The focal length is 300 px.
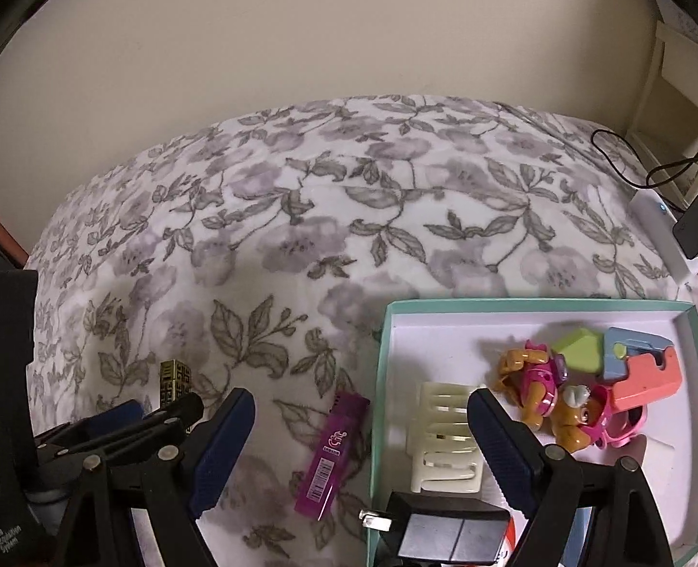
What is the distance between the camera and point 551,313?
0.161 m

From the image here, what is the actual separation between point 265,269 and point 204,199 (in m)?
0.144

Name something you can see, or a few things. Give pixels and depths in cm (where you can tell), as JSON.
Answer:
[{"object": "tray", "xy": [529, 306], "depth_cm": 15.8}, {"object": "plain cream wall", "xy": [312, 43]}, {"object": "black plug adapter", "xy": [447, 530], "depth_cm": 8.3}, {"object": "cream hair clip", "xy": [445, 438], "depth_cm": 10.8}, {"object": "white power strip", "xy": [660, 231]}]

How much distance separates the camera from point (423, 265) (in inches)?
8.27

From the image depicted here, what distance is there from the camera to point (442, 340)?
0.579 ft

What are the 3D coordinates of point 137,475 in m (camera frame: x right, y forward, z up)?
(-0.061, 0.054, -0.051)

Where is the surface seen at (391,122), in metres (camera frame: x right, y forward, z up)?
(0.049, 0.322, 0.198)

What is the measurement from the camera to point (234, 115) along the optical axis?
1.363ft

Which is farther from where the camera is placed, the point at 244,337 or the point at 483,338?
the point at 244,337

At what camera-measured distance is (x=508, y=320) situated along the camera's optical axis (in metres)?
0.171

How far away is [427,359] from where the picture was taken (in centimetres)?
17.2

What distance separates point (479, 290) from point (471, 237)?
0.155ft

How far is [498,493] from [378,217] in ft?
0.711

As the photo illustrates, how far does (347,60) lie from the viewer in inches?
13.48

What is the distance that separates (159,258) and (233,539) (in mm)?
263

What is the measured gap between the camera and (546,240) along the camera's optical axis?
0.679 feet

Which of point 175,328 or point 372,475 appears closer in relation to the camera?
point 372,475
